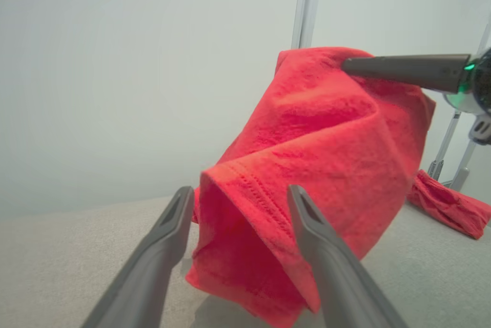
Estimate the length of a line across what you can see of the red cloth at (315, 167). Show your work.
Actual span ≈ 19.8 cm
Edges: (229, 300), (373, 79)
Span in the image = sqrt((373 - 229)^2 + (300 - 79)^2) = 264 px
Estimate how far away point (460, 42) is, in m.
0.903
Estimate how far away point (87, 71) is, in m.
0.523
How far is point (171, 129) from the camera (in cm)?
65.0
